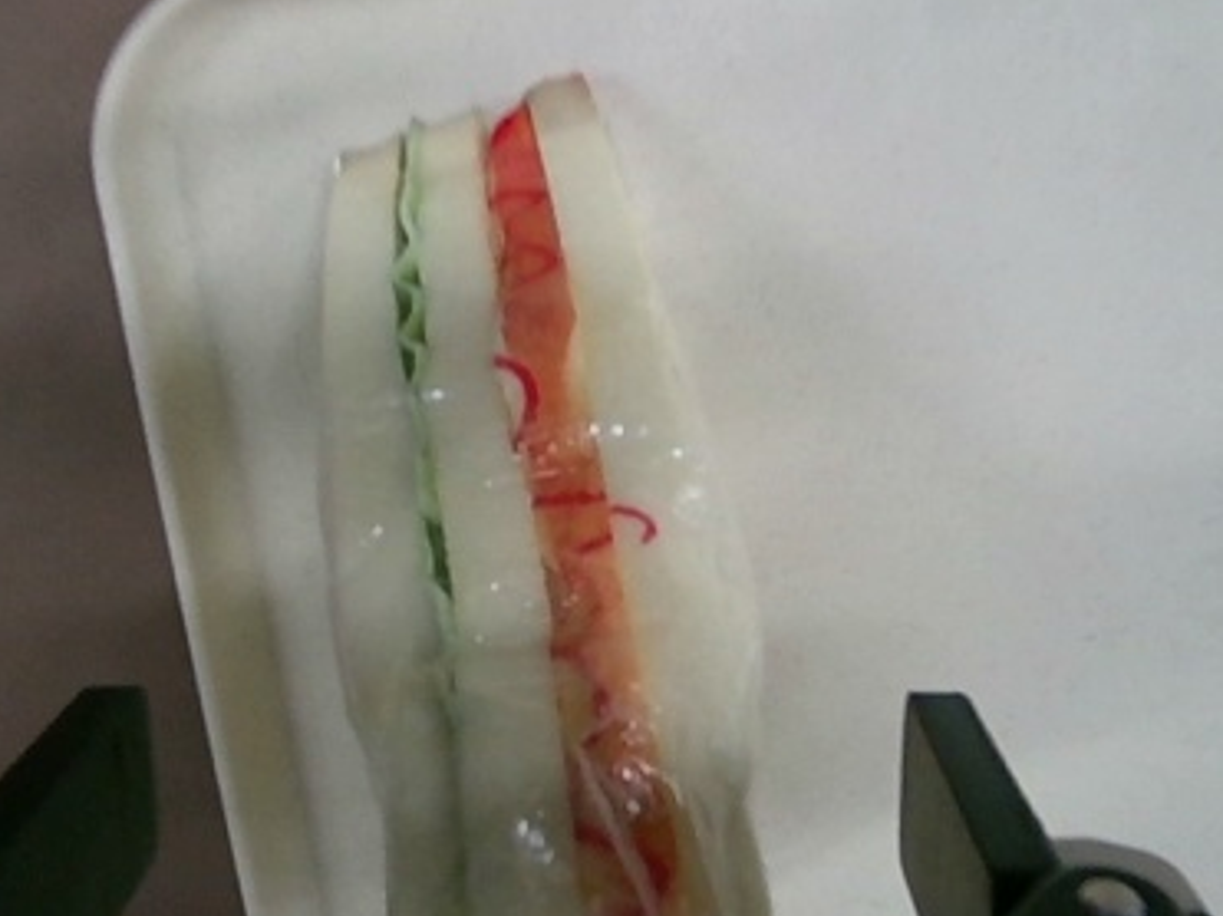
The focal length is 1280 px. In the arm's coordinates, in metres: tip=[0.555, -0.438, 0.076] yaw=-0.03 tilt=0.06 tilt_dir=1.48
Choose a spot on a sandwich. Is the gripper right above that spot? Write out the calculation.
Sandwich: pixel (542, 581)
Going straight down, the gripper lands at: (537, 709)
Offset right in the picture: about 0.001 m
Offset up in the picture: about 0.015 m
Picture right, in the arm's axes = (cos(yaw), sin(yaw)) = (cos(-0.03), sin(-0.03)) = (1.000, -0.030)
Picture up, in the arm's axes = (-sin(yaw), cos(yaw)) = (0.030, 1.000)
Move = offset right * picture right + offset up * picture up = 0.001 * (1.000, -0.030) + 0.015 * (0.030, 1.000) = (0.001, 0.015) m
New position = tip + move = (0.555, -0.438) + (0.001, 0.015) = (0.556, -0.423) m
Length of the move = sqrt(0.001^2 + 0.015^2) = 0.015 m
Lined up (within 0.02 m)? 0.015 < 0.02, so yes
